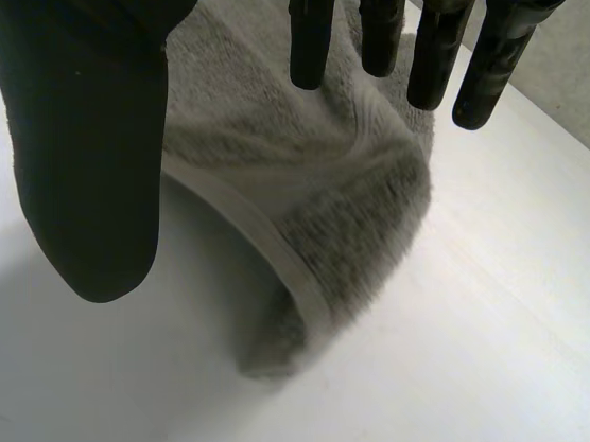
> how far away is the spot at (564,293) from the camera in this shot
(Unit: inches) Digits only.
10.5
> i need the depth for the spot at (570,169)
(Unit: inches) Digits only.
19.0
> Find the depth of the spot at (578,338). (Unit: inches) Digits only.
9.5
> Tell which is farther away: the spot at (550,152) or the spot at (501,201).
spot at (550,152)
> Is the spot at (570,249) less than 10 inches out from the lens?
No.
